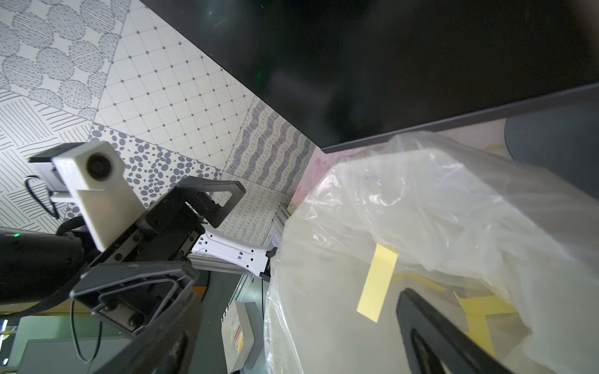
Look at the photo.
1. how far in front of the tool tip is the plastic bag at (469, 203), along the approach
[inches]
Roughly 2.1 inches
2. Relative to the hand, does the plastic bag fall on the left or right?
Right
3. in gripper-cam coordinates, is the plastic bag an up move or a down move?
Up
